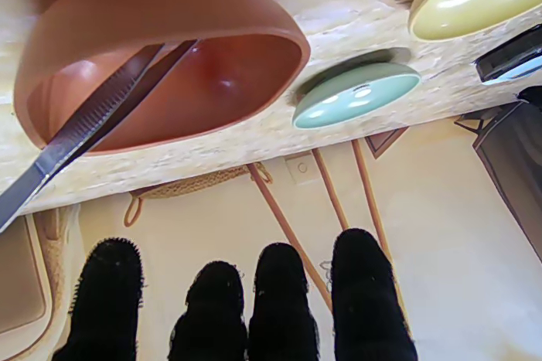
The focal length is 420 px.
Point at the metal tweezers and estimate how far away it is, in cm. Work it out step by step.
Position in the image: (133, 81)
Edges: (70, 116), (96, 143)
Span in the image = sqrt((96 - 70)^2 + (143 - 116)^2) = 37 px
True span: about 1.2 cm
Depth = focal length * true span / span in the image = 420 * 1.2 / 37 = 13.6 cm
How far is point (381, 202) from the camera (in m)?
0.622
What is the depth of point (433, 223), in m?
0.639
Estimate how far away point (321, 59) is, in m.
0.262
